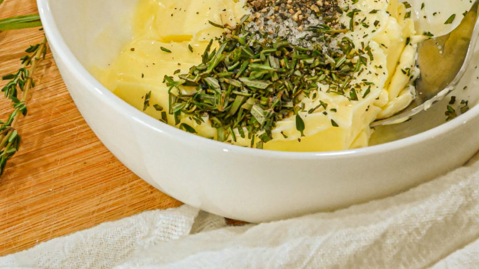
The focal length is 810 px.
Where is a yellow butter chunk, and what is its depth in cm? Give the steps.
Position in the image: (193, 29)
Opposite edges: (133, 34), (416, 75)
Apparent size = sqrt((416 - 133)^2 + (75 - 34)^2) = 286 px
Physical size: about 8.3 cm
Depth = focal length * physical size / apparent size = 810 * 8.3 / 286 = 23.5 cm
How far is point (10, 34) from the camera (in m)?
0.247
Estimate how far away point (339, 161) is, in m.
0.184
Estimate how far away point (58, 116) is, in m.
0.228
